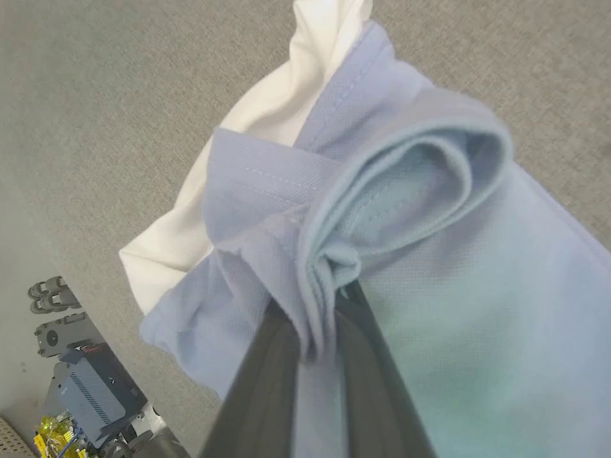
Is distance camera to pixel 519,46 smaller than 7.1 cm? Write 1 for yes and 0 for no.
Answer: 0
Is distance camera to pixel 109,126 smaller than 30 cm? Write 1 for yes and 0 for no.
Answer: 1
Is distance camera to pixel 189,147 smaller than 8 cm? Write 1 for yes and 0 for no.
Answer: 0
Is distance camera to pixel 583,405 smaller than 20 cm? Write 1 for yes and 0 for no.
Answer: 1
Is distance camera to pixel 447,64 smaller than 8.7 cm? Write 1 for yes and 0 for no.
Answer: 0
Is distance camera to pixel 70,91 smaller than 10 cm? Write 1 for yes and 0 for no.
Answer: 0
